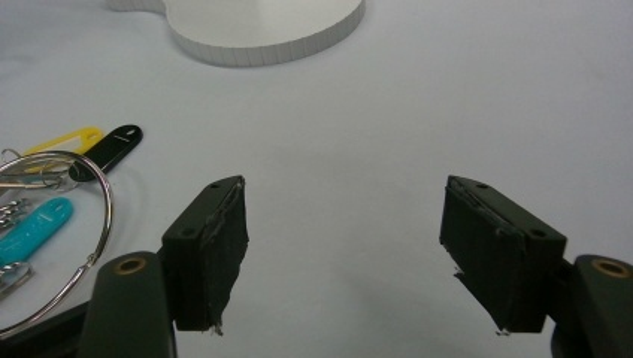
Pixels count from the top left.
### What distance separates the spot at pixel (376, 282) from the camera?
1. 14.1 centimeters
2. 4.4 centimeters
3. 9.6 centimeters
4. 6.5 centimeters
1

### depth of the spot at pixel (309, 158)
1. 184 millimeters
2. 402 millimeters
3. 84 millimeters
1

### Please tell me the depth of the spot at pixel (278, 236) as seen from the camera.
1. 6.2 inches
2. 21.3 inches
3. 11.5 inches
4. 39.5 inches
1

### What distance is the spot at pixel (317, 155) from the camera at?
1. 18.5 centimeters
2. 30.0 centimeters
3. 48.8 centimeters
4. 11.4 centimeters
1

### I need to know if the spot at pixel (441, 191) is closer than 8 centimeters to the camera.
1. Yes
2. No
2

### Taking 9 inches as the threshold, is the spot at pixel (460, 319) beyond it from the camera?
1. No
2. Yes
1

